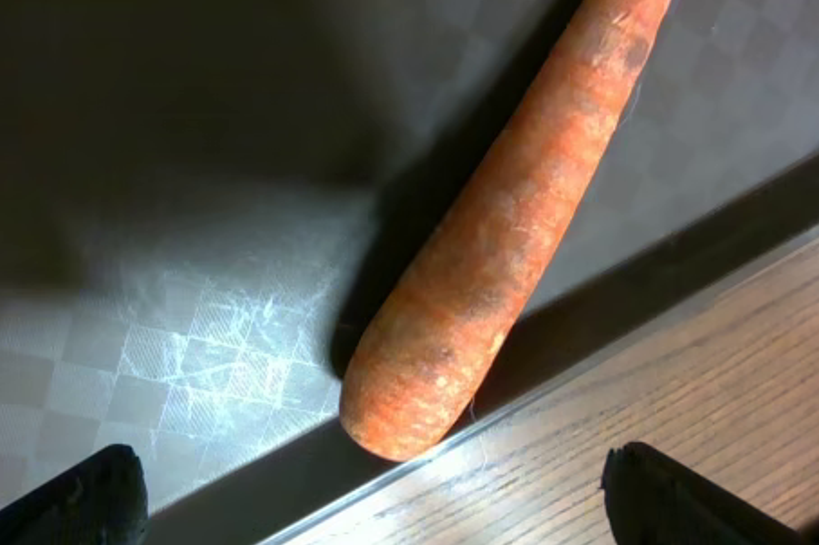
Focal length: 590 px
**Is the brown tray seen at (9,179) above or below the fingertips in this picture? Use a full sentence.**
The brown tray seen at (9,179) appears above the fingertips in the picture.

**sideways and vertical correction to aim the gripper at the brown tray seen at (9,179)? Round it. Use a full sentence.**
You point straight at the brown tray seen at (9,179) after moving 7cm left and 4cm up.

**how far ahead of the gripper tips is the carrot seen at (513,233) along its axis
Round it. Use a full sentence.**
The forward distance from the fingertips along the tool axis to the carrot seen at (513,233) is 4cm.

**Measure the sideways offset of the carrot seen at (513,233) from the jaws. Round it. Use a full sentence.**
The sideways correction needed to align the end effector with the carrot seen at (513,233) is 3cm right.

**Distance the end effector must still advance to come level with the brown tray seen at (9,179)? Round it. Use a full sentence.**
Ignoring sideways offset, the brown tray seen at (9,179) is ahead of the fingertips along the gripper's axis by 4cm.

